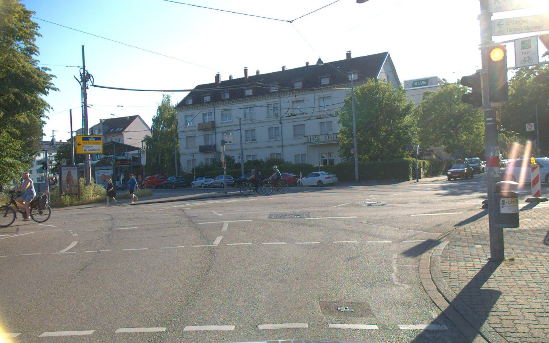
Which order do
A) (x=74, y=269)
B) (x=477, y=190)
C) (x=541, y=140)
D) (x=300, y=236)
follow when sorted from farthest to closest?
1. (x=541, y=140)
2. (x=477, y=190)
3. (x=300, y=236)
4. (x=74, y=269)

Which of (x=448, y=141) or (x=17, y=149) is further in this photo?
(x=448, y=141)

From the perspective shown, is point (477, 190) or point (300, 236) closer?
point (300, 236)

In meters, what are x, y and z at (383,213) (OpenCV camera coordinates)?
(3.11, 1.28, 13.71)

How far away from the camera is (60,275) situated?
23.6 ft

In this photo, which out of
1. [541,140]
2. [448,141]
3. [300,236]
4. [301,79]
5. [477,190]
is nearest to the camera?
[300,236]

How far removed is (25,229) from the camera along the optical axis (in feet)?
46.1

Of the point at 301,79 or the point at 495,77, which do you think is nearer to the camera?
the point at 495,77

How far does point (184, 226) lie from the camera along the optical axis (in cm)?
1266

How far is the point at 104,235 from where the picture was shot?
38.6ft

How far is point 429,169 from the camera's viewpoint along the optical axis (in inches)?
2042

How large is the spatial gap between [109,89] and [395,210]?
24.3m

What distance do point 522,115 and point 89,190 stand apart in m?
37.0

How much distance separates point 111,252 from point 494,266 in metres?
6.78

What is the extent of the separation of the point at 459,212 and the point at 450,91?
224 ft

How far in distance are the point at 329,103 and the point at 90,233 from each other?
58.4 m

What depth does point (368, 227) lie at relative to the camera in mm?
11175

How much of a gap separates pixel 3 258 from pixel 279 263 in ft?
18.7

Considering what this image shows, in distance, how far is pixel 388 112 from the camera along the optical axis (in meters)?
48.3

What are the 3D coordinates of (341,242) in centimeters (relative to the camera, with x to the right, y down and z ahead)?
(126, 141, 928)

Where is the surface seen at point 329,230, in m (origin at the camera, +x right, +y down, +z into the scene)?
(1.18, 1.39, 10.82)

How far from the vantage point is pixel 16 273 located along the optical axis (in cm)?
754

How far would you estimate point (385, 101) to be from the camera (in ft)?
166
